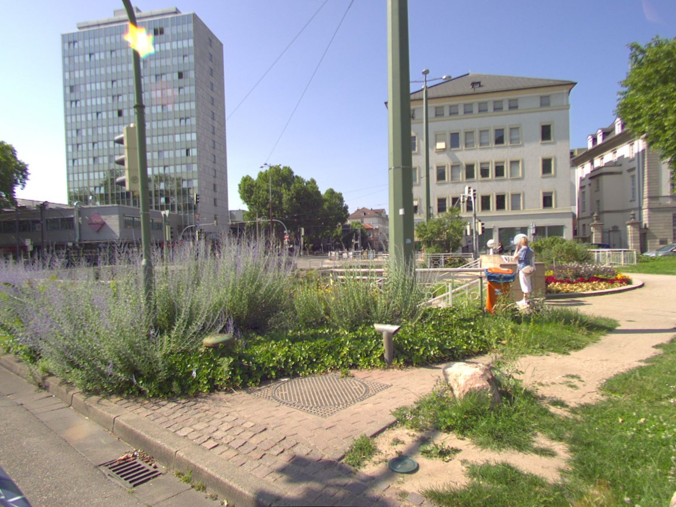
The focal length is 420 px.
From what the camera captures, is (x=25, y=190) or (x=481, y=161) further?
(x=25, y=190)

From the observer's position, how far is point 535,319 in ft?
22.8

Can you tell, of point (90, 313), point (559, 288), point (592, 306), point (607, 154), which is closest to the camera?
point (90, 313)

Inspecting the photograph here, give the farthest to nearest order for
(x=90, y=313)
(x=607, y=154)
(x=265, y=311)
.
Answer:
(x=607, y=154), (x=265, y=311), (x=90, y=313)

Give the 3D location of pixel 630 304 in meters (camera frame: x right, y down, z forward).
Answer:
(6.57, 1.13, 9.87)

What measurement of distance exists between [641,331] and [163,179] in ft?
262

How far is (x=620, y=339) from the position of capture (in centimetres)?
636

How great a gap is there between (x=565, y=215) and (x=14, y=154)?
263 feet

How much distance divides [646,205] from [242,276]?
177ft

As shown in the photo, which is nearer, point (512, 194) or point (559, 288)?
point (559, 288)

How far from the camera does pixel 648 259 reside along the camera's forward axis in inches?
1008

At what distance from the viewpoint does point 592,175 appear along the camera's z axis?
5543 cm

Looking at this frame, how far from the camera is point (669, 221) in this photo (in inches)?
1823

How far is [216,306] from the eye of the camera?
5393mm

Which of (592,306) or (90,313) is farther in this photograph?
(592,306)

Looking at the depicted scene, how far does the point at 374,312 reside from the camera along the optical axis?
5750mm

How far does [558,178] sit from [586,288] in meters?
40.4

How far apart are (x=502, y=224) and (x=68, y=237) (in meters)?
56.1

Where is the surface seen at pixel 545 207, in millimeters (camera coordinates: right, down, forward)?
(23209, -4988, 48605)

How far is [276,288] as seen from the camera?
613cm

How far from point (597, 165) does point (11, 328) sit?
67073mm

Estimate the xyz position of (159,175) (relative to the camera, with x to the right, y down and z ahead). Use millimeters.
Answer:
(-33303, -14121, 76883)

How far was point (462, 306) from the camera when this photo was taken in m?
8.22
